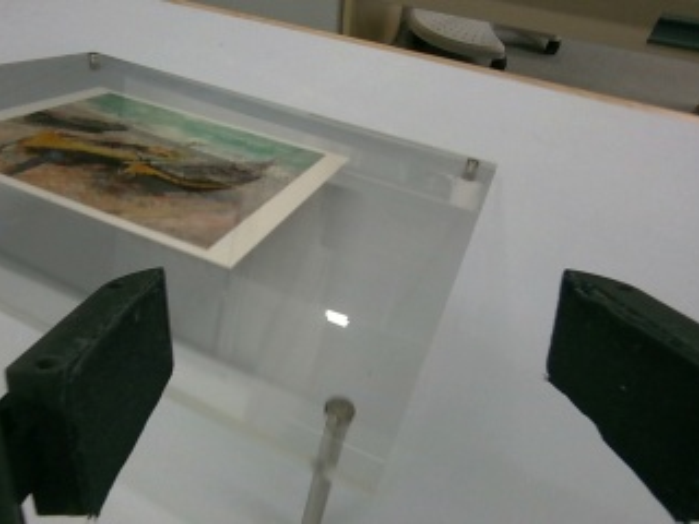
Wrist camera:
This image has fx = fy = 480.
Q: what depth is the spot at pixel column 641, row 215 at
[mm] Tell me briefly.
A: The depth is 292mm.
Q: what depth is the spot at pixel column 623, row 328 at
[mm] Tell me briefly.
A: The depth is 82mm.
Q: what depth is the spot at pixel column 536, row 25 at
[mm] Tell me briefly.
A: The depth is 1250mm.
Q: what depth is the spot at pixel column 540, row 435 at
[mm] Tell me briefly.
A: The depth is 189mm.
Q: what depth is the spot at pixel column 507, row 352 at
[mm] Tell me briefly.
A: The depth is 215mm.
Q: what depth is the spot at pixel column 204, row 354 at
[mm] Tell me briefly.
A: The depth is 199mm.
